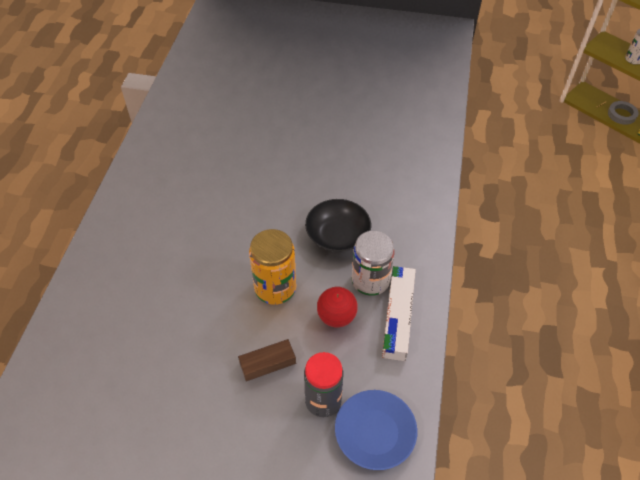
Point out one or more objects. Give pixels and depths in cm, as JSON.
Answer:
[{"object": "jar", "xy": [372, 263], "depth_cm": 129.1}, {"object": "box", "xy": [399, 314], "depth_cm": 131.7}]

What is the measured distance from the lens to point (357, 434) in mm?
1205

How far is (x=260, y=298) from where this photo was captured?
136.8cm

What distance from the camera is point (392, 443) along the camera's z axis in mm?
1195

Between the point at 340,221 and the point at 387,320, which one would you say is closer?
the point at 387,320

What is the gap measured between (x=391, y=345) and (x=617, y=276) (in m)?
1.31

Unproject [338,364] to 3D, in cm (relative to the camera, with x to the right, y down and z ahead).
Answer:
(3.2, 21.5, 113.9)

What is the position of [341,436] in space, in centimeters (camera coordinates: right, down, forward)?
(3.9, 35.5, 118.9)

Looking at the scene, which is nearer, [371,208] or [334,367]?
[334,367]

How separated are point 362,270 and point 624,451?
1116 millimetres

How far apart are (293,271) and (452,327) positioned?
3.171ft

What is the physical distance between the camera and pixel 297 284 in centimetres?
140.3

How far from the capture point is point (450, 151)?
1638 millimetres

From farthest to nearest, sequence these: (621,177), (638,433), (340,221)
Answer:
(621,177) > (638,433) > (340,221)

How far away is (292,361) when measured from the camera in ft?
4.19

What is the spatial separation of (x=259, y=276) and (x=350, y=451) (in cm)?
37.2

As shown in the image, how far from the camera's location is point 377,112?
172.1cm

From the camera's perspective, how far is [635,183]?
2.50 meters
